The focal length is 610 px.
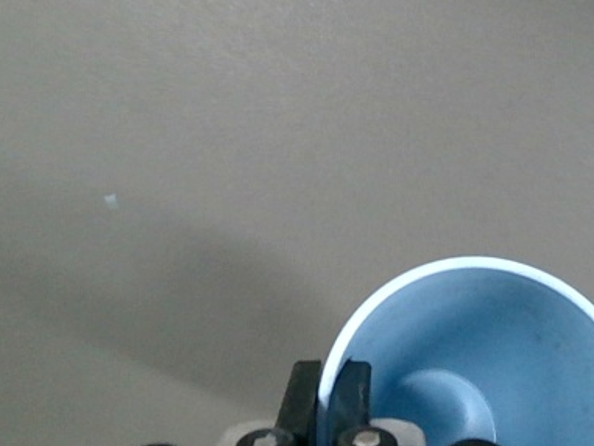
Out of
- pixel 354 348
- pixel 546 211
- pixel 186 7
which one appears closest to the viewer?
pixel 354 348

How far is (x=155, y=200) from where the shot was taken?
0.347 metres

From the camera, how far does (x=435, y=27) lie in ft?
1.060

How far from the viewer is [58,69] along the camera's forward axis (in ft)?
1.155

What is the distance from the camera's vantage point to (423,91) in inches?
12.81

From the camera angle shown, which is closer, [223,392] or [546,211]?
[546,211]

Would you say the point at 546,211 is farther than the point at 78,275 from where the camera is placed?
No

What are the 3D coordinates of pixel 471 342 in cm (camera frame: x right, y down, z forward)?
(5.9, 4.0, 19.9)

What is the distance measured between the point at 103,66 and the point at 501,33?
222 mm

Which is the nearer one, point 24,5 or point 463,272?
point 463,272

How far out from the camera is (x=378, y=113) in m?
0.329

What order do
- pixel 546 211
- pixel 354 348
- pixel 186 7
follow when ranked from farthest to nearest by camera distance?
1. pixel 186 7
2. pixel 546 211
3. pixel 354 348

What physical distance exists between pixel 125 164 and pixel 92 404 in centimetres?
13.5

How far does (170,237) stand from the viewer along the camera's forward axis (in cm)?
34.7

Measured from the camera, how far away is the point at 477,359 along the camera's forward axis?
20.6 centimetres

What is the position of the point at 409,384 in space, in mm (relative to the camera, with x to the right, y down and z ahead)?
(42, 60, 223)

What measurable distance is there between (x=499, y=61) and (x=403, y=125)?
0.064m

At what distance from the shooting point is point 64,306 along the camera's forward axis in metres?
0.356

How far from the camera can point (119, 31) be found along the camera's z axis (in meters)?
0.347

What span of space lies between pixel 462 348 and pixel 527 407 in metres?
0.028

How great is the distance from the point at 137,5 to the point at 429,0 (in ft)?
0.534

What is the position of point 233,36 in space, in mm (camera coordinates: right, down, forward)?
(-35, -104, 338)

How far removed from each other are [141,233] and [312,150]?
106mm
